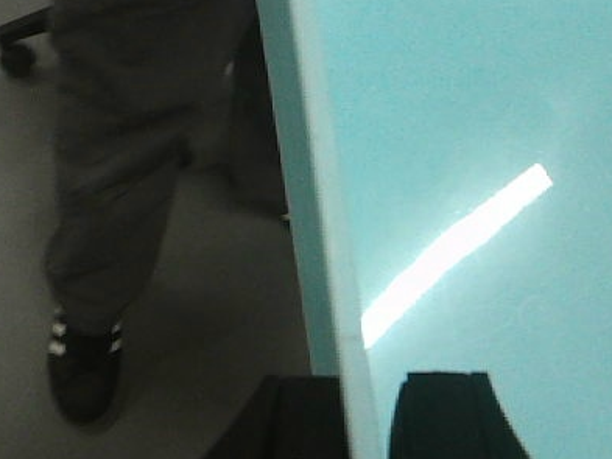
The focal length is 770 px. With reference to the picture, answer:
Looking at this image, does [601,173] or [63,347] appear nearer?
[601,173]

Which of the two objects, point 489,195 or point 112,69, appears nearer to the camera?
point 489,195

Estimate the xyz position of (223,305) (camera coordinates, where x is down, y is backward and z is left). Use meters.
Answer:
(0.135, -1.379, 0.145)

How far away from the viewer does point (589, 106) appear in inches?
8.89

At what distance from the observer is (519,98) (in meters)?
0.224

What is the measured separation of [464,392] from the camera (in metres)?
0.104

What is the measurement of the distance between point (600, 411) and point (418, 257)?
62 mm

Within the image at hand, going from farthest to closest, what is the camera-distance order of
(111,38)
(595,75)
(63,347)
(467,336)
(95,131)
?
(63,347) > (95,131) > (111,38) > (595,75) > (467,336)

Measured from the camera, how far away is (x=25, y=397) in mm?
1258

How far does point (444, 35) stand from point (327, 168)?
0.121 m

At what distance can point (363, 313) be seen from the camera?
205 millimetres

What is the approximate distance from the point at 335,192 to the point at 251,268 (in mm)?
1307

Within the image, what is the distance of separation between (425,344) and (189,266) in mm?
1242

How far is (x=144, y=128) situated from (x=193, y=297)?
1.876 ft

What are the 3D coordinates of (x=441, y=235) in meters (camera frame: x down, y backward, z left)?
(0.002, -0.213, -0.038)

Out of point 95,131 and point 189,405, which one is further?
point 189,405

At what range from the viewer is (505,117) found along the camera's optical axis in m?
0.222

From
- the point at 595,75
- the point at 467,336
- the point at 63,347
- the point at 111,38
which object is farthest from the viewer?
the point at 63,347

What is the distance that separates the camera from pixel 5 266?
136.5cm

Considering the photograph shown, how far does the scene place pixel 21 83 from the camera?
1575mm

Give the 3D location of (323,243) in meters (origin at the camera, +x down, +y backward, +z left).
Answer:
(0.002, -0.120, -0.003)

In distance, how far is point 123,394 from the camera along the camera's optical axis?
4.220 feet

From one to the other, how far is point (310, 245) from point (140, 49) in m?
0.668
